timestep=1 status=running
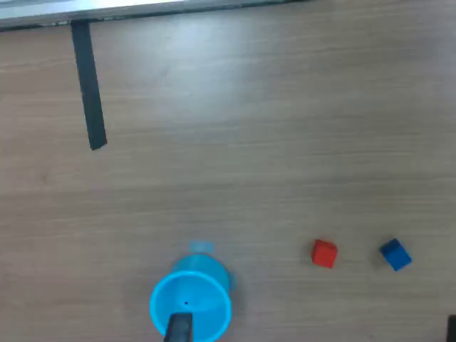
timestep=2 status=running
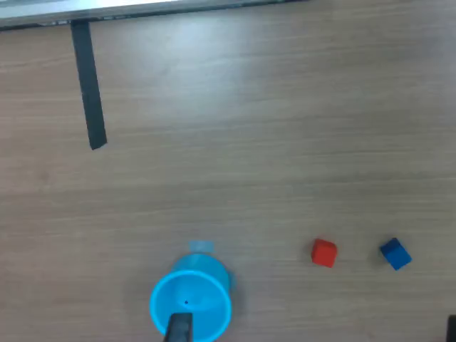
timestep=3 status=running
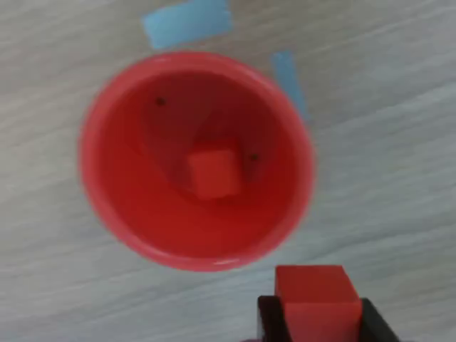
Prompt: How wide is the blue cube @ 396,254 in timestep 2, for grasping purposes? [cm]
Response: I'd put it at 2.5 cm.

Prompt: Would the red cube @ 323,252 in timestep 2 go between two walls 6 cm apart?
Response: yes

